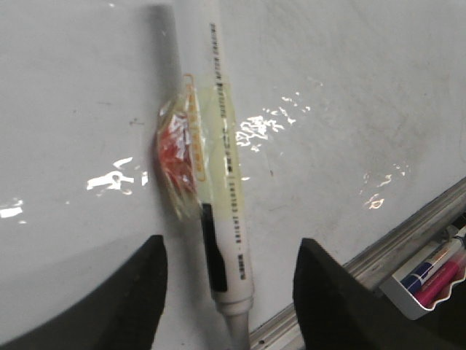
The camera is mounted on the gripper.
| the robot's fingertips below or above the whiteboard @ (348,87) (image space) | Below |
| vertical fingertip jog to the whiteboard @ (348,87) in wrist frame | Up by 4.0 cm |
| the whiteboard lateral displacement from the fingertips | Right by 6.5 cm |
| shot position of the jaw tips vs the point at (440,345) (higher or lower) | Higher |
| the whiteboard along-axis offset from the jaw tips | 10.1 cm |
